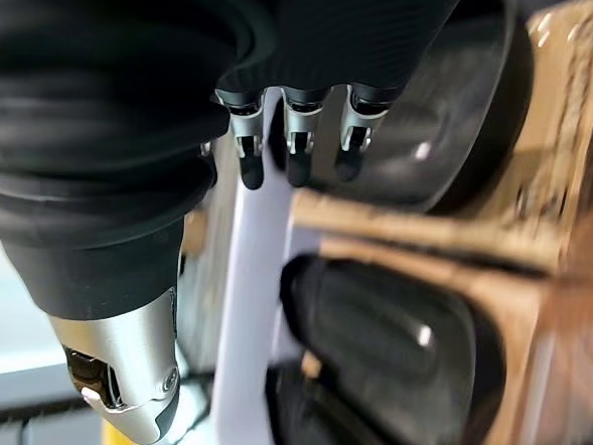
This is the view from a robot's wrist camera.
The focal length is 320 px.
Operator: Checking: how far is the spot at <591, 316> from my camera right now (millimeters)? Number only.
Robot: 218
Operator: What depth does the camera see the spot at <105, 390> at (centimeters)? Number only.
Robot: 7.9
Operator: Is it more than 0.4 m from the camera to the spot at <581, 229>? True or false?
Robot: False.
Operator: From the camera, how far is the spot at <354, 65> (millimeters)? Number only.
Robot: 80
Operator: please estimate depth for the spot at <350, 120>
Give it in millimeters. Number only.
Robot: 145
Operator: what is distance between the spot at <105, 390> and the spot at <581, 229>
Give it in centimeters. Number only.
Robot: 26.0
